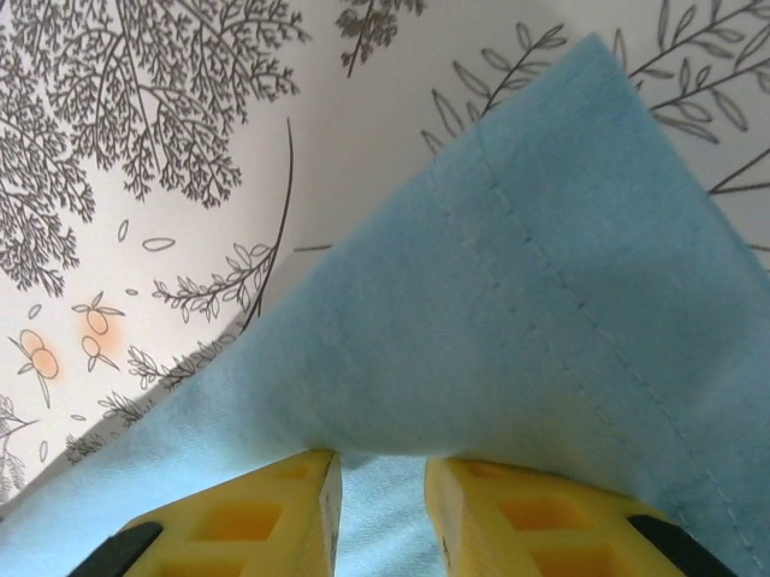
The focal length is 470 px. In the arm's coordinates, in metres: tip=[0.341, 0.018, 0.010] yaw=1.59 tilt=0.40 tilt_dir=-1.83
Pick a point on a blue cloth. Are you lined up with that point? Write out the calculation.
Blue cloth: pixel (549, 307)
Going straight down, the gripper lands at: (394, 466)
Offset right in the image ≈ 0.027 m
Offset up in the image ≈ 0.038 m
Image right, in the arm's axes = (cos(yaw), sin(yaw)) = (cos(1.59), sin(1.59)) = (-0.019, 1.000)
Image up, in the arm's axes = (-sin(yaw), cos(yaw)) = (-1.000, -0.019)
Move = offset right * image right + offset up * image up = 0.027 * (-0.019, 1.000) + 0.038 * (-1.000, -0.019) = (-0.039, 0.026) m
Goal = tip + move = (0.341, 0.018) + (-0.039, 0.026) = (0.302, 0.044) m
Distance to move = sqrt((-0.039)^2 + 0.026^2) = 0.047 m
Lined up (within 0.02 m)? 0.047 >= 0.02, so no
